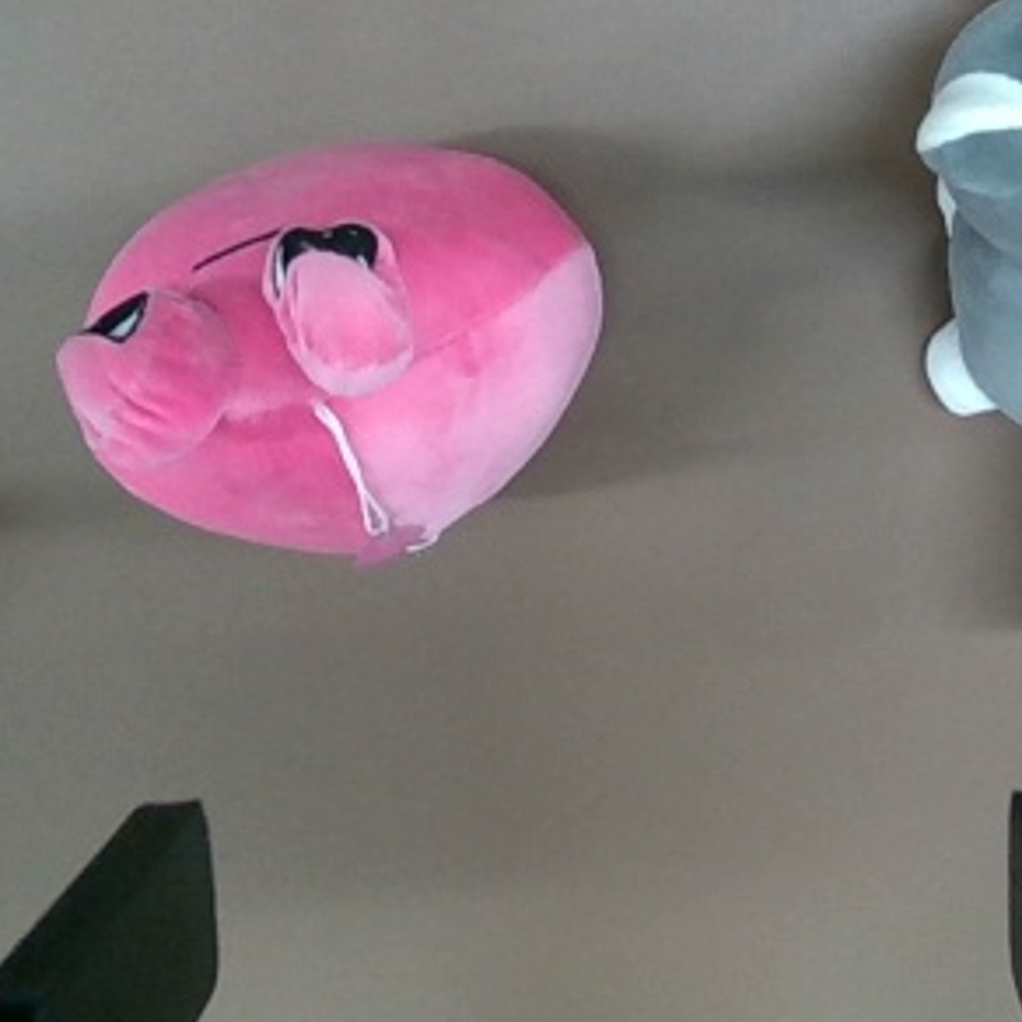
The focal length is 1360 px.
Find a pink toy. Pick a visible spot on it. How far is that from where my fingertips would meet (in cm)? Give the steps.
Where the fingertips would meet: at (612, 820), depth ≈ 16.4 cm
Pink toy: at (337, 341), depth ≈ 37.1 cm
Ahead = object depth - fingertip depth = 37.1 - 16.4 = 20.7 cm
Right of the fingertips ≈ -8.9 cm
Down from the fingertips ≈ -5.6 cm
Distance = √(ahead² + right² + down²) = √(20.7² + (-8.9)² + (-5.6)²) = 23.2 cm
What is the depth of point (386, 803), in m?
0.618
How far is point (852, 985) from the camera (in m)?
0.630
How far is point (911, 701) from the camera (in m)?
0.598
